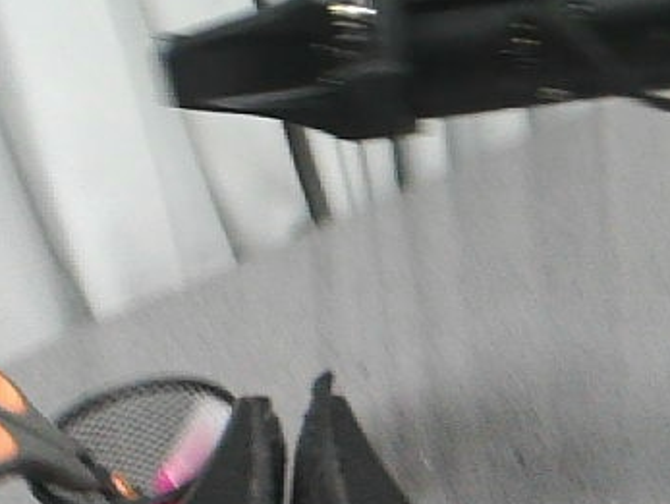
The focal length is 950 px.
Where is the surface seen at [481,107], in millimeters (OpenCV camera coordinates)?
(47, -46, 304)

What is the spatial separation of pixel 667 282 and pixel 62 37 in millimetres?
445

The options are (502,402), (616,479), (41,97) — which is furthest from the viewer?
(41,97)

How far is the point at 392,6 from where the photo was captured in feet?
0.948

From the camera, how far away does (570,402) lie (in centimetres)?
53.5

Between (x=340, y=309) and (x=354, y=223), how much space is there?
15.6cm

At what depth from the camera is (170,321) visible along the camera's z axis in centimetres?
69.8

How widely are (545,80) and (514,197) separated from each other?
0.535 meters

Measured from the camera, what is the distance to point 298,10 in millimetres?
308

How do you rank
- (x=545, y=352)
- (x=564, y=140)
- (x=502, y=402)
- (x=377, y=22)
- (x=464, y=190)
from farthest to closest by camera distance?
(x=564, y=140), (x=464, y=190), (x=545, y=352), (x=502, y=402), (x=377, y=22)

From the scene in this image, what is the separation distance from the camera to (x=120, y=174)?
707 mm

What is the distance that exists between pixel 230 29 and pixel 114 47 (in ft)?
1.283

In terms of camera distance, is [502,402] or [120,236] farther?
[120,236]

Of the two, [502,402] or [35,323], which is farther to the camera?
[35,323]

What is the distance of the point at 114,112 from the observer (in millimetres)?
691

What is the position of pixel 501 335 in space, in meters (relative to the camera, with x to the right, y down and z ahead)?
(0.105, 0.052, 0.614)

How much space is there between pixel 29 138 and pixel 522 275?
1.202 ft

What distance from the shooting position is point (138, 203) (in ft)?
2.364

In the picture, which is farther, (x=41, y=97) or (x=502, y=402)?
(x=41, y=97)

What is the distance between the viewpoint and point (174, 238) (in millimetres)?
745

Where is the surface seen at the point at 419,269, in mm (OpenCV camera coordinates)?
(64, 13, 719)

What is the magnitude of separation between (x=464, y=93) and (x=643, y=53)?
0.054 m

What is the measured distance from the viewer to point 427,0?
28.4 centimetres
